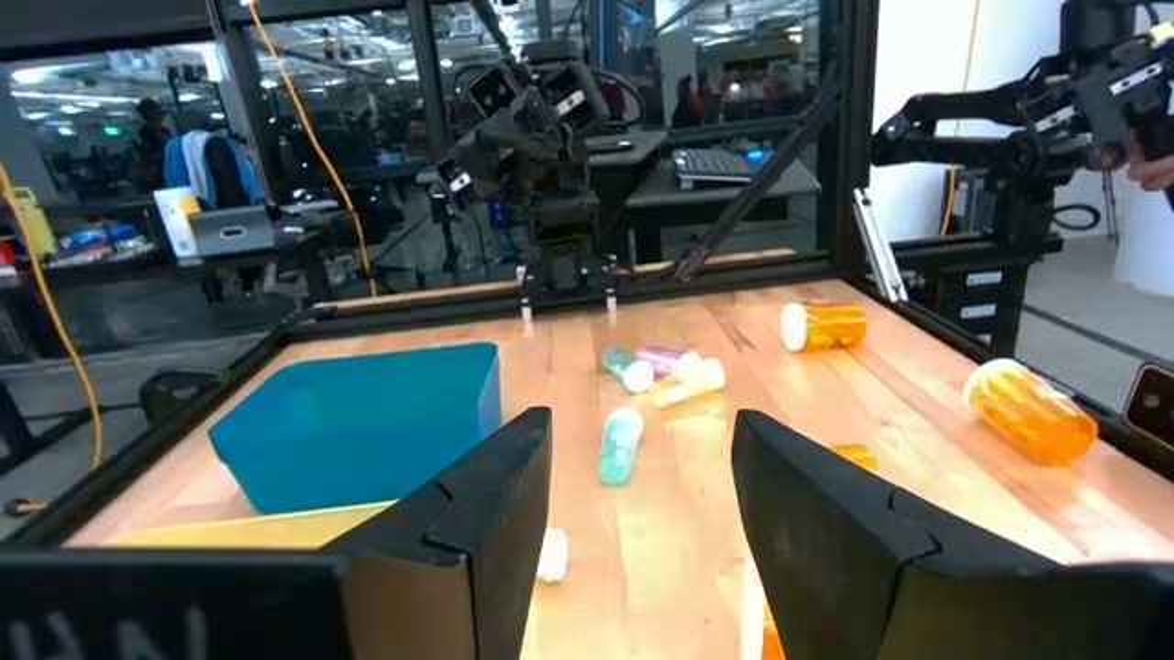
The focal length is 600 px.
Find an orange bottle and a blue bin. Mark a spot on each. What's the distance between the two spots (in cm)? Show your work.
Orange bottle: at (1037, 418), depth ≈ 38.6 cm
Blue bin: at (343, 448), depth ≈ 40.1 cm
Difference in the image plane ≈ 46.2 cm
Depth difference = 40.1 - 38.6 = 1.5 cm
Total distance = √(difference in the image plane² + depth difference²) = √(46.2² + 1.5²) = 46.2 cm
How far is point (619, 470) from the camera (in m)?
0.414
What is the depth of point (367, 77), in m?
3.451
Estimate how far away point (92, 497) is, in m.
0.442
